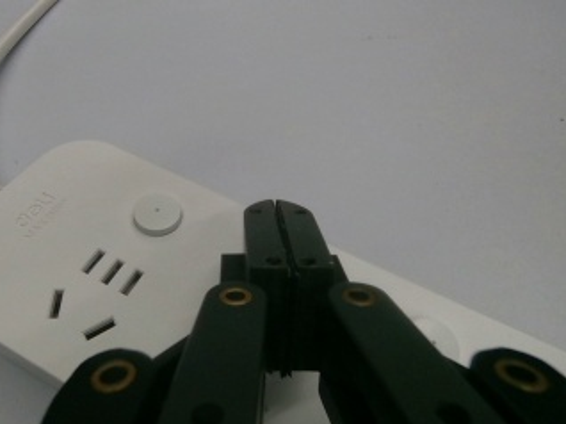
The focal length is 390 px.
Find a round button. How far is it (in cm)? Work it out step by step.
Position in the image: (157, 216)
Edge pixels: (134, 214), (182, 214)
Size in the image = 182 - 134 = 48 px
Real size ≈ 1.4 cm
Depth = focal length · real size / size in the image = 390 · 1.4 / 48 = 11.4 cm
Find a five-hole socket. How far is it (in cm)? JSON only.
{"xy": [93, 294], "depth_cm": 10.1}
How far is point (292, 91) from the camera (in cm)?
20.8
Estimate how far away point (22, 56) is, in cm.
20.5
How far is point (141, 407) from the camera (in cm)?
5.2
